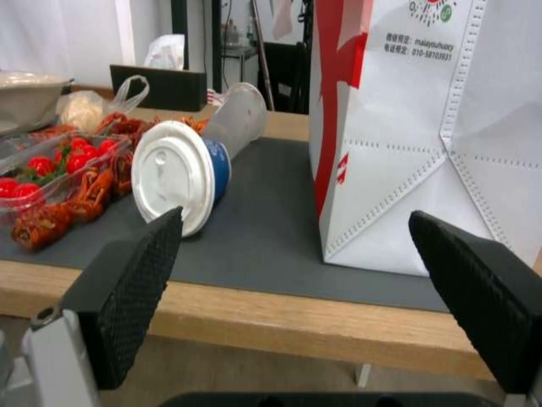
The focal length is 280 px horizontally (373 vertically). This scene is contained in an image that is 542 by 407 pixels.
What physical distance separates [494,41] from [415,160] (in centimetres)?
8.2

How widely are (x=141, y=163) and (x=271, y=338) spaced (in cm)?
18.4

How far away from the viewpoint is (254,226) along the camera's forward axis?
321 millimetres

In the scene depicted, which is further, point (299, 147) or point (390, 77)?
point (299, 147)

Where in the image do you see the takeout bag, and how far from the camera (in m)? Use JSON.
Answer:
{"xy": [429, 130], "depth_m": 0.226}

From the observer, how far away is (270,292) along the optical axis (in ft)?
0.797

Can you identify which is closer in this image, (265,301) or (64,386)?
(64,386)

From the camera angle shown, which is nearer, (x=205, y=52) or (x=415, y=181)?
(x=415, y=181)

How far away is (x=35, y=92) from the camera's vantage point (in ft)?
1.621

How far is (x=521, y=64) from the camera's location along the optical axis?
20.3cm

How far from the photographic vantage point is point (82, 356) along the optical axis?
68mm

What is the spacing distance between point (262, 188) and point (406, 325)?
9.28 inches

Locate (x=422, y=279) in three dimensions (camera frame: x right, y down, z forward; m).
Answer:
(0.146, 0.055, 0.265)

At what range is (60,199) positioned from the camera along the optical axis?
0.975 feet

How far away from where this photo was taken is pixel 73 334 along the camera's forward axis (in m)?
0.067

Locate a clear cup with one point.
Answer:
(236, 118)

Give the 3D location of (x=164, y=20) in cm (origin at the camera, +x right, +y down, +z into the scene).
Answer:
(-37.2, -47.8, 94.7)

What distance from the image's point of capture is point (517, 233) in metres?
0.245

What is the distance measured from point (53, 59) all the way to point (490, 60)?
1.055 metres
